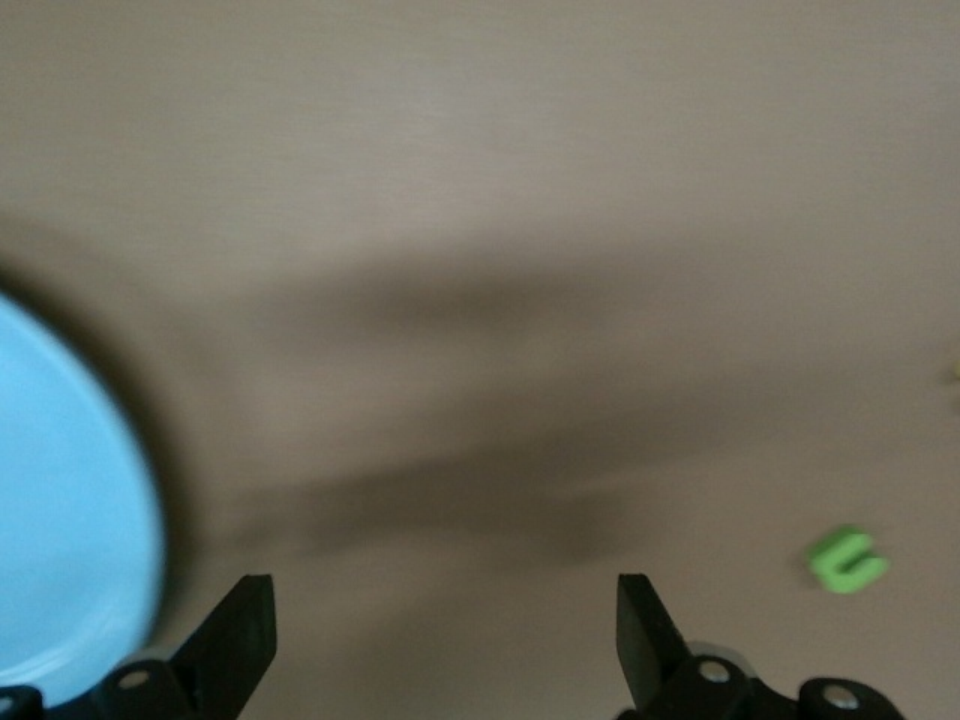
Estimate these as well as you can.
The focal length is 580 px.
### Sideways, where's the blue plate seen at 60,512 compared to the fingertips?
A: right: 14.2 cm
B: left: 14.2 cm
B

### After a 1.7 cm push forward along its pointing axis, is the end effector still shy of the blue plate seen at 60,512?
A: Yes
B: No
A

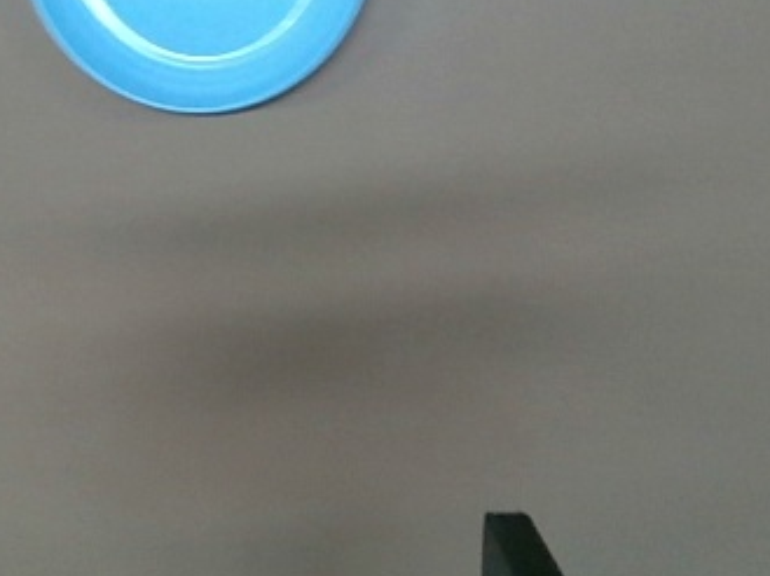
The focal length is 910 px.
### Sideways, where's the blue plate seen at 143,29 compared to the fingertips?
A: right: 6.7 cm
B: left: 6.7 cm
B

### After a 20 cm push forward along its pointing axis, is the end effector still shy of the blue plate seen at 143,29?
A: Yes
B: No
A

